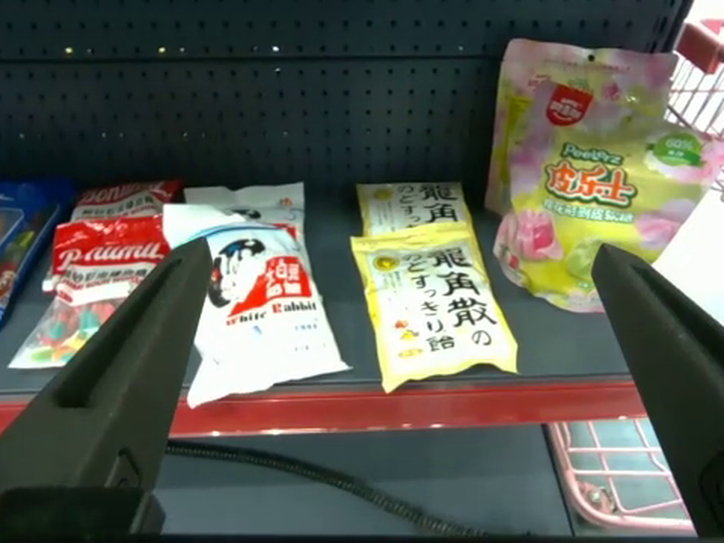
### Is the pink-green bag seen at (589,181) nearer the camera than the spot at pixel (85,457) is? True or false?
False.

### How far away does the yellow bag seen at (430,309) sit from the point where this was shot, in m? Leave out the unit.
0.446

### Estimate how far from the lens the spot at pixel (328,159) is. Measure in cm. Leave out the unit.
56.9

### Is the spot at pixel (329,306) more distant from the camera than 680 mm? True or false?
False.

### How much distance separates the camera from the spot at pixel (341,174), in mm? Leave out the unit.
583

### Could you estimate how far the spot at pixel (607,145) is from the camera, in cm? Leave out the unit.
40.8

